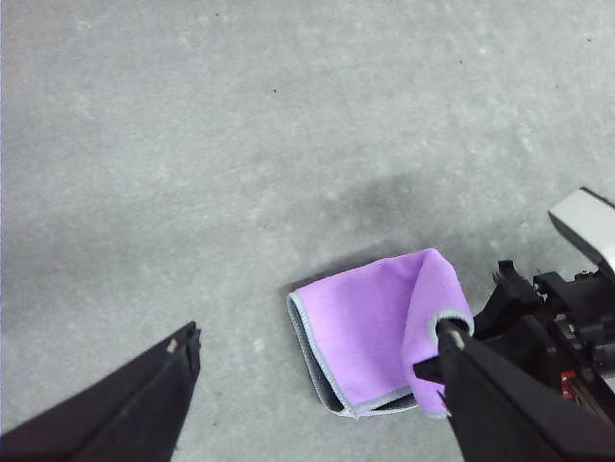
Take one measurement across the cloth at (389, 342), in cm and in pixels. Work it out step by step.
Real size ≈ 11.7 cm
Edges: (364, 266), (411, 406)
Size in the image = √((411 − 364)² + (406 − 266)²) = 148 px
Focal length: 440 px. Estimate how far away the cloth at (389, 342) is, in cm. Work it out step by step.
Distance = focal length × real size ÷ size in the image = 440 × 11.7 ÷ 148 = 34.8 cm
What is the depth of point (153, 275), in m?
0.328
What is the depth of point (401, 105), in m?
0.454
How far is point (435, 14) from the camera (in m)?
0.510
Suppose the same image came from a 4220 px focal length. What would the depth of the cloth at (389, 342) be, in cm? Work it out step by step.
Distance = focal length × real size ÷ size in the image = 4220 × 11.7 ÷ 148 = 333.6 cm
